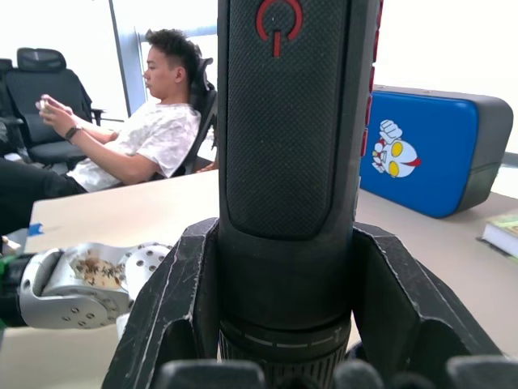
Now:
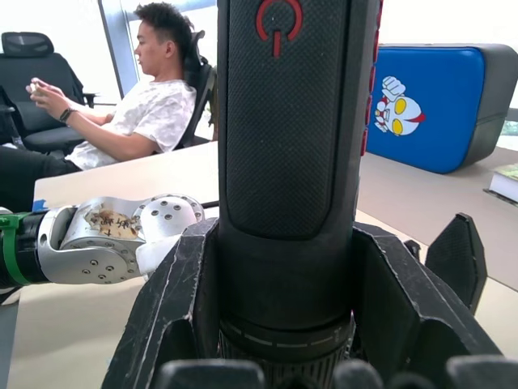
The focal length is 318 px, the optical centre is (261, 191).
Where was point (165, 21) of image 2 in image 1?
[177, 49]
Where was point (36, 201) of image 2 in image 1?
[32, 225]
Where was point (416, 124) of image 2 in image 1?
[412, 167]
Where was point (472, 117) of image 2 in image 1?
[466, 166]
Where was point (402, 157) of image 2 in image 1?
[398, 199]
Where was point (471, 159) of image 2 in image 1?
[465, 205]
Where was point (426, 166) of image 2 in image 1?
[421, 209]
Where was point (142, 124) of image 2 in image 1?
[145, 145]
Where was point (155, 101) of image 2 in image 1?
[160, 124]
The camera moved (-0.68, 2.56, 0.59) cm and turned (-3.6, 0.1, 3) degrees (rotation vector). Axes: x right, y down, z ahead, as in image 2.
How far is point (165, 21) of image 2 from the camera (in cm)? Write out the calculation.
Same point in image 1: (177, 49)
Lens distortion: small
Corrected for the turn = (177, 49) rotated by (3.6, -0.1, -3) degrees = (166, 29)
Disparity in y = 29 - 21 = 8 px, too small to triangulate
Estimated depth ≈ 122.4 cm
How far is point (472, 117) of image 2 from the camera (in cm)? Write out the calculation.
Same point in image 1: (466, 166)
Lens distortion: small
Corrected for the turn = (466, 166) rotated by (3.6, -0.1, -3) degrees = (465, 135)
Disparity in y = 135 - 117 = 18 px
Pixels from centre = 135 - 191 = -56 px
Depth = (focal length × move down - pixels from centre × move ahead) / disparity = (318 × 2.56 - (-56) × 0.59) / 18 = (814.08 - (-33.04)) / 18 = 847.12 / 18 = 47.1 cm
